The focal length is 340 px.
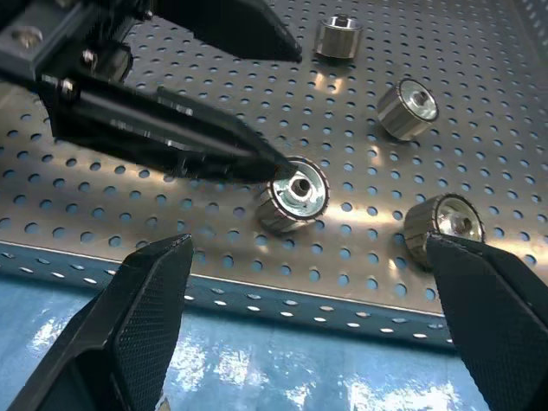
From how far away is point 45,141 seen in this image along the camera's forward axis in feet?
0.693

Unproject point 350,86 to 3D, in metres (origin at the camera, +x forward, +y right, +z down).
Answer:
(0.271, 0.060, -0.094)

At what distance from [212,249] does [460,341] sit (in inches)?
4.97

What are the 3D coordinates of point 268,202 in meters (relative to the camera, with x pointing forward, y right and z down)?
(0.180, -0.003, -0.002)

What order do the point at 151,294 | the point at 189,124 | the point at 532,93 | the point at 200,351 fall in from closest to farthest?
the point at 151,294 < the point at 189,124 < the point at 200,351 < the point at 532,93

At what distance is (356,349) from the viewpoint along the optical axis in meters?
0.169

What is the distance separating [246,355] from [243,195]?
0.288 ft

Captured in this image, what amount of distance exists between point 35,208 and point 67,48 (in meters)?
0.122

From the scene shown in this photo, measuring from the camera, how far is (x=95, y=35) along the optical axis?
0.112 m

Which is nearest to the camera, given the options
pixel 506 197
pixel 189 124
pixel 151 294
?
pixel 151 294

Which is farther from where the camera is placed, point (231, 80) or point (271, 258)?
point (231, 80)

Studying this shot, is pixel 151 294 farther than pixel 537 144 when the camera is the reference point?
No

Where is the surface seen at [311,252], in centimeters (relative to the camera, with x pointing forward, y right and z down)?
(18.8, 2.0, 2.6)

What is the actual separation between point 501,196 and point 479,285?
0.181 m

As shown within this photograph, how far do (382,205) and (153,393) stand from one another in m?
0.170

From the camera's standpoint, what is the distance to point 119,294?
0.220ft

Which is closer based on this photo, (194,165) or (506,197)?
(194,165)

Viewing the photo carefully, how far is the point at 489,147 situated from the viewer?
25.0 cm

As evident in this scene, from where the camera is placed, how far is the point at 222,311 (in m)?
0.168

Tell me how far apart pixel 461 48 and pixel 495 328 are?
32.8cm

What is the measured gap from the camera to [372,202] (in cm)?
21.1

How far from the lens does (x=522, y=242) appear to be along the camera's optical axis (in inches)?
8.21

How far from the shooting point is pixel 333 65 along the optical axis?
0.285 metres
